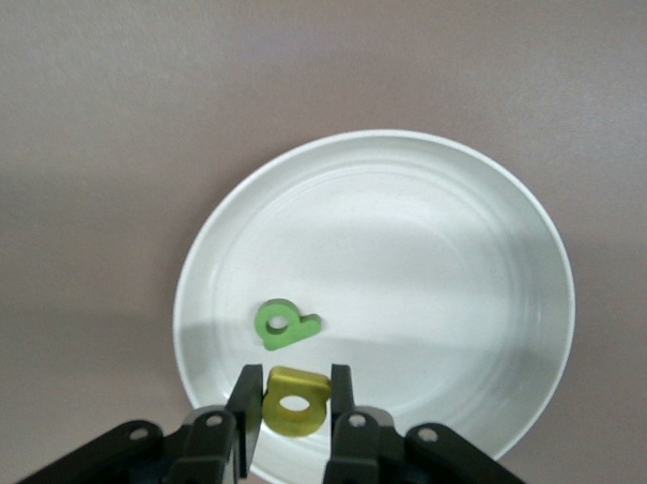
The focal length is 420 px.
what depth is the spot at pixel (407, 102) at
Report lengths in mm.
205 mm
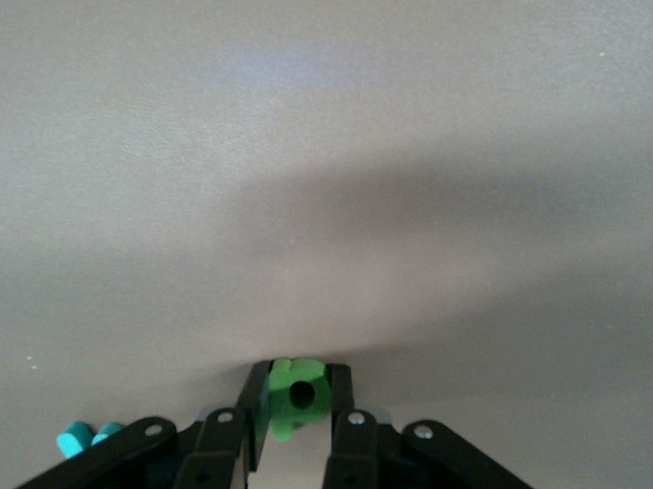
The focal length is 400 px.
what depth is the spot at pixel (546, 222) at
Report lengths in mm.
143 mm
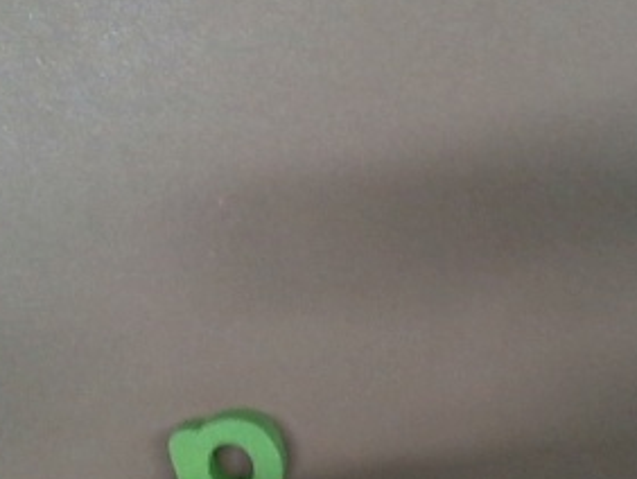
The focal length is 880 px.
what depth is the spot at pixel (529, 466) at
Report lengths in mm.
201 mm
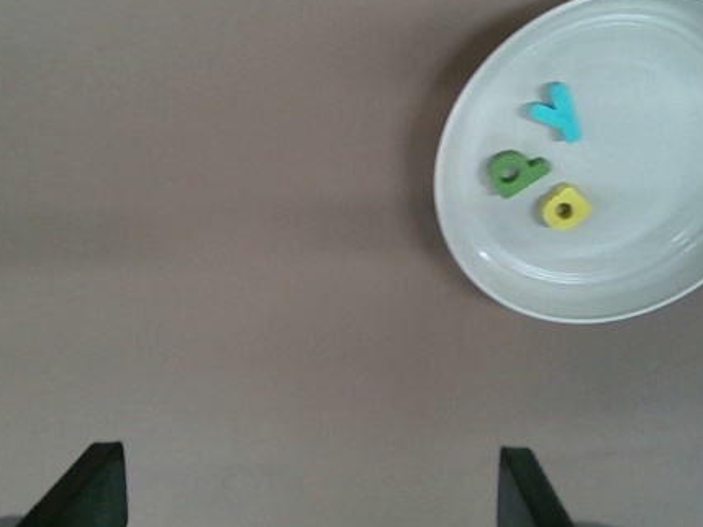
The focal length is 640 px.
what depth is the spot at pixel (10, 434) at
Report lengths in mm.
463 mm
